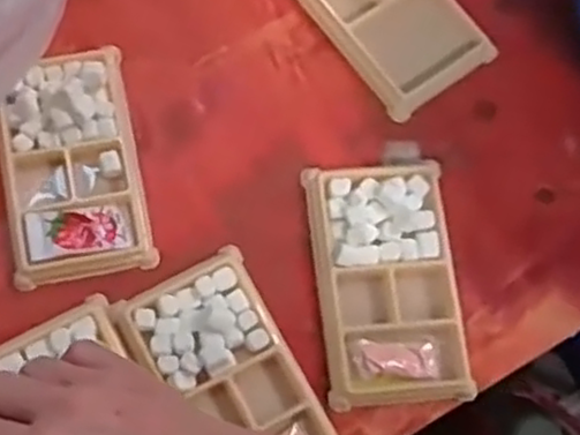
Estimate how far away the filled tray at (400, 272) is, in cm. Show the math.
Edge pixels: (374, 166), (403, 403)
Physical size ≈ 13.5 cm
Size in the image = √((403 − 374)² + (403 − 166)²) = 239 px
Focal length ≈ 800 px
Distance from the camera = focal length × physical size / size in the image = 800 × 13.5 / 239 = 45.2 cm
